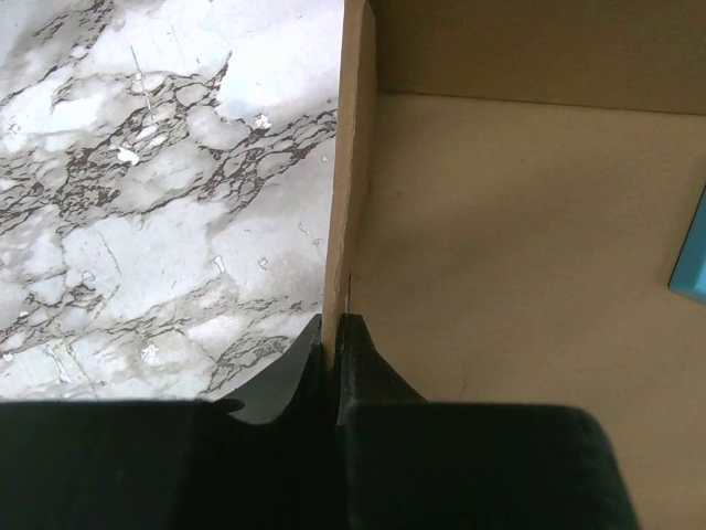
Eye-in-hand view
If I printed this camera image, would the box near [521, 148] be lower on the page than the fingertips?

No.

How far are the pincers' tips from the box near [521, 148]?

Around 9.9 cm to the box near [521, 148].

